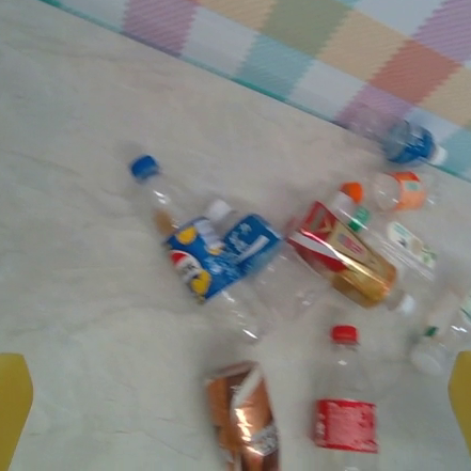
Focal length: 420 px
width of the red label located at <345, 422>? about 0.058 m
The red label located at <345, 422> — depth? about 0.412 m
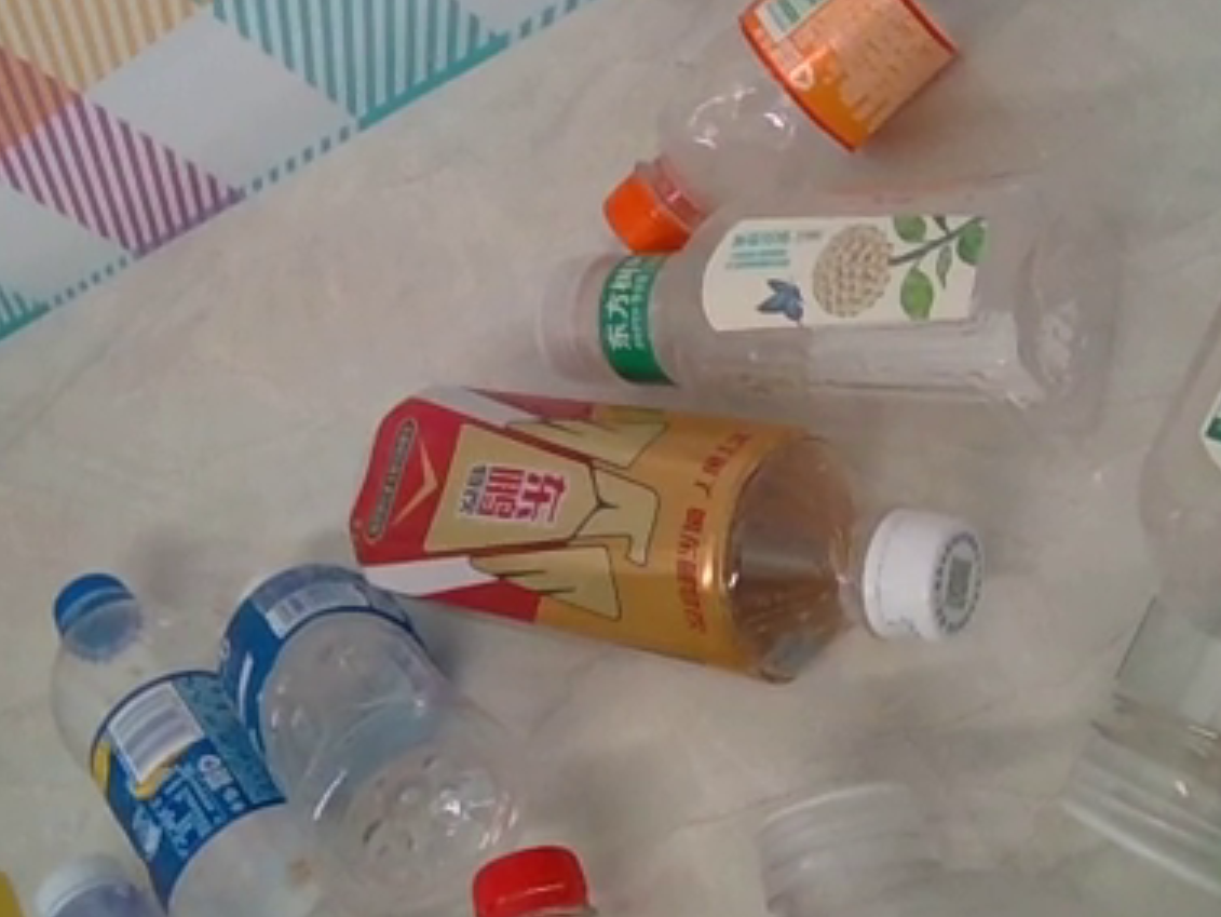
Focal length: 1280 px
width of the bottle located at <694, 539>? about 0.061 m
The white cap located at <924, 565> — depth? about 0.287 m
